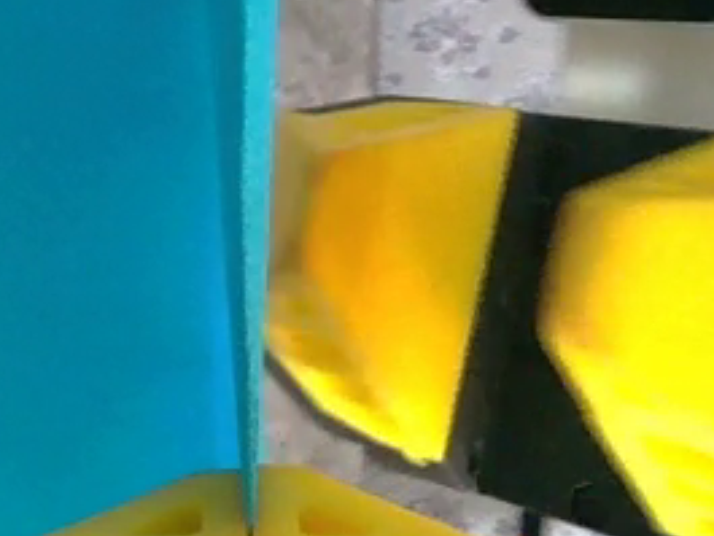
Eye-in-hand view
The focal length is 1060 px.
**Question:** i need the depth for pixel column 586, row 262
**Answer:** about 4.3in

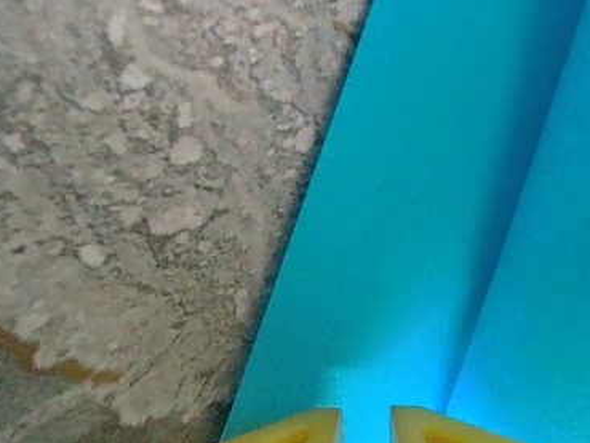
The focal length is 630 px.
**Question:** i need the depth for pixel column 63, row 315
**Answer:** about 2.5in

